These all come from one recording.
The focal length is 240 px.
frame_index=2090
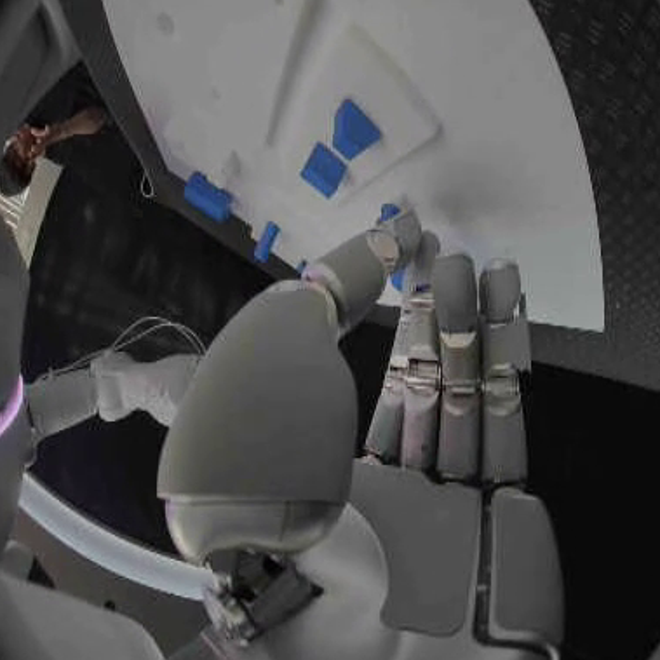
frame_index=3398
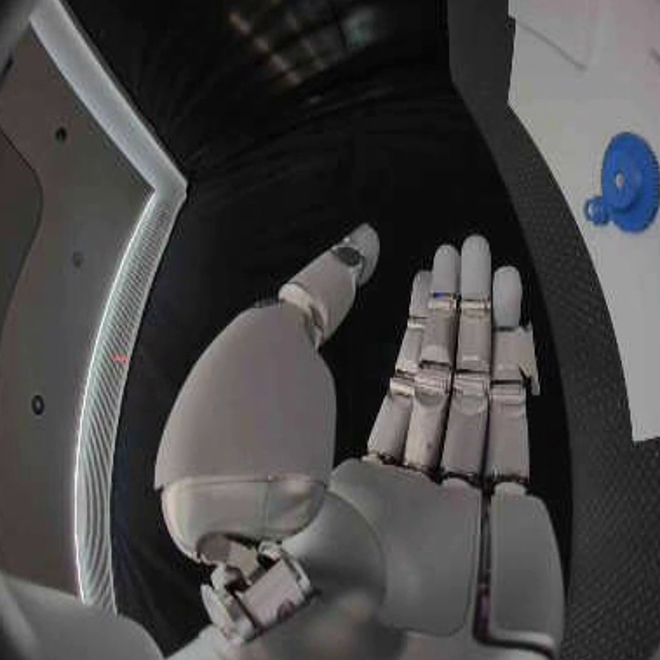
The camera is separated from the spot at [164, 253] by 159.3 centimetres.
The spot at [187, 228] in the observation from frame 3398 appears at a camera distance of 146.5 centimetres.
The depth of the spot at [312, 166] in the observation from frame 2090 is 11.7 centimetres.
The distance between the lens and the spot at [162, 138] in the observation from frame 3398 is 142.4 centimetres.
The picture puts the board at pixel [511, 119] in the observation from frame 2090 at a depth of 5.8 centimetres.
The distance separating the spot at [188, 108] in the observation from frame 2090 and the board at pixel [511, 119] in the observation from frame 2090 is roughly 20.6 centimetres.
